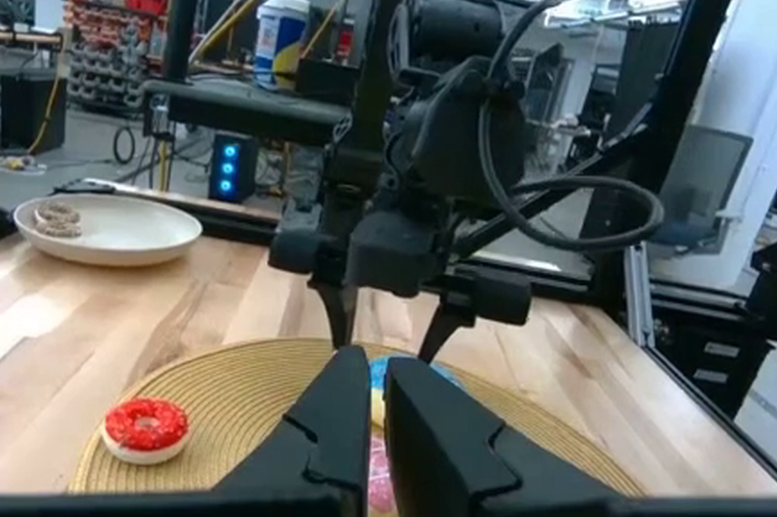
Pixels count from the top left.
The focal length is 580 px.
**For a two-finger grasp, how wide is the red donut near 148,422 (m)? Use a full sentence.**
A gripper closing on the red donut near 148,422 needs an opening of about 0.046 m.

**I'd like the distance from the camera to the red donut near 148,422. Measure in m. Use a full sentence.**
From the viewpoint of this photo, the red donut near 148,422 is 0.336 m away.

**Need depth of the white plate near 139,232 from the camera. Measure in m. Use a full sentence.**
The distance between the lens and the white plate near 139,232 is 0.690 m.

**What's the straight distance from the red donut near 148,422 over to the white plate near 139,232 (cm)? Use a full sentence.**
The Euclidean distance from the red donut near 148,422 to the white plate near 139,232 measures 39.7 cm.

